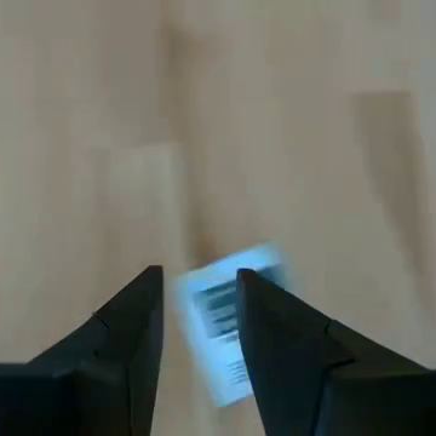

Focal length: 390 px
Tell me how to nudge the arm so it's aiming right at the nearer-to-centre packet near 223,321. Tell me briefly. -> Roughly 1.1 centimeters to the right and 4.0 centimeters down.
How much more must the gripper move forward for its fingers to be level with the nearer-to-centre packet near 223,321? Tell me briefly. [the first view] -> Around 4.3 centimeters forward.
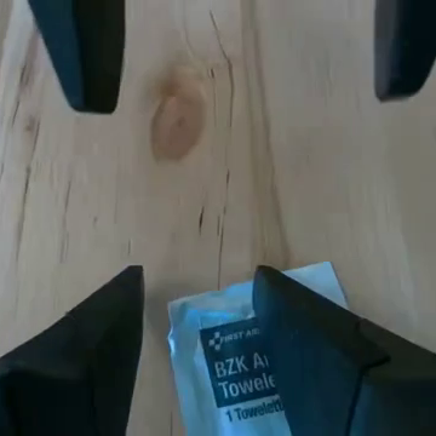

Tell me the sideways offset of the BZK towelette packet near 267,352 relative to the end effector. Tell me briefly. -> Should be 1.4 centimeters to the right.
